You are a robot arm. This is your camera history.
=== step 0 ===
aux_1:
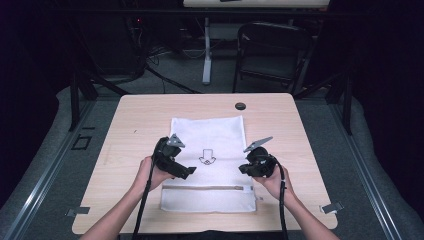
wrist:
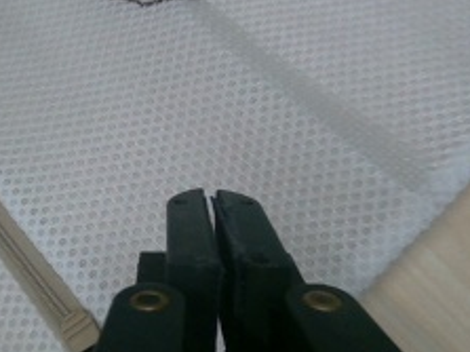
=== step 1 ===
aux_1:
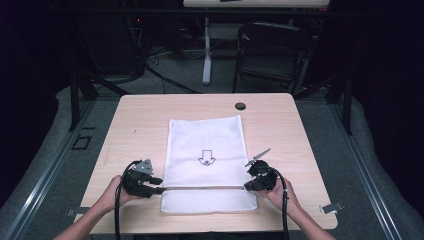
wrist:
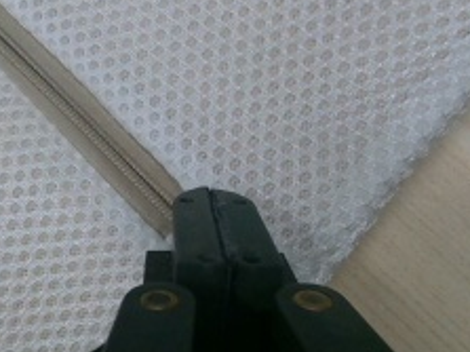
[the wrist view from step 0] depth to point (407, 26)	18.7 centimeters.
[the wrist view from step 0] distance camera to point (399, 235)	15.8 centimeters.
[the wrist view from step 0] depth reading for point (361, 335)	6.3 centimeters.
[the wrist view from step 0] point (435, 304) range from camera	15.1 centimeters.
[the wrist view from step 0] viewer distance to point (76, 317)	14.6 centimeters.
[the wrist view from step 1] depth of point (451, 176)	11.3 centimeters.
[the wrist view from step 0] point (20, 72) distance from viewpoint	17.8 centimeters.
